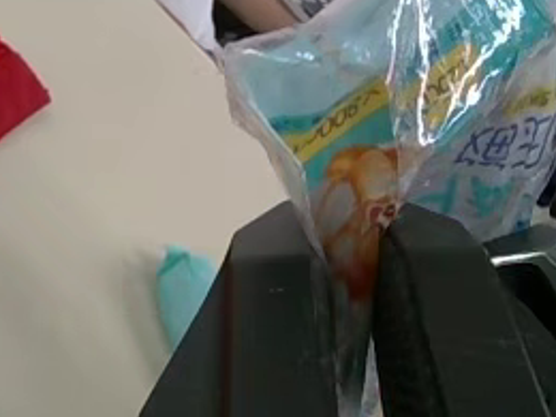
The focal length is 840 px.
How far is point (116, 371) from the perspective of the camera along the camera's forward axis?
13.01 inches

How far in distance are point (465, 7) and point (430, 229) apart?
1.24 inches

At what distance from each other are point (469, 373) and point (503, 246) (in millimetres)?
55

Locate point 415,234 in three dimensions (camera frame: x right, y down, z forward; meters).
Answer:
(0.014, 0.003, 0.085)

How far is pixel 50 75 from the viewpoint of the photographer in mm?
455

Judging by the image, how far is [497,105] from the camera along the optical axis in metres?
0.106

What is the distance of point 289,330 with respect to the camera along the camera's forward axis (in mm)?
71

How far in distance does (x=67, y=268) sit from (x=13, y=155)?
0.064 metres

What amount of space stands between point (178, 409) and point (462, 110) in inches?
2.08

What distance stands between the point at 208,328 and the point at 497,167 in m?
0.053

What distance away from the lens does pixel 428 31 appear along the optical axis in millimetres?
98

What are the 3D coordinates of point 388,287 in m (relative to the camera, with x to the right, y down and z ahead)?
(0.011, 0.008, 0.083)

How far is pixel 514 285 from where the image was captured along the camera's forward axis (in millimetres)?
123

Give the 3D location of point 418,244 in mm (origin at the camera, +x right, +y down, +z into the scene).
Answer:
(14, 4, 82)

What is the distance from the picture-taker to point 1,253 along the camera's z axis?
32.7cm

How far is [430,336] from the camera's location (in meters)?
0.070

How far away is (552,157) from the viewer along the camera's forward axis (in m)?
0.119
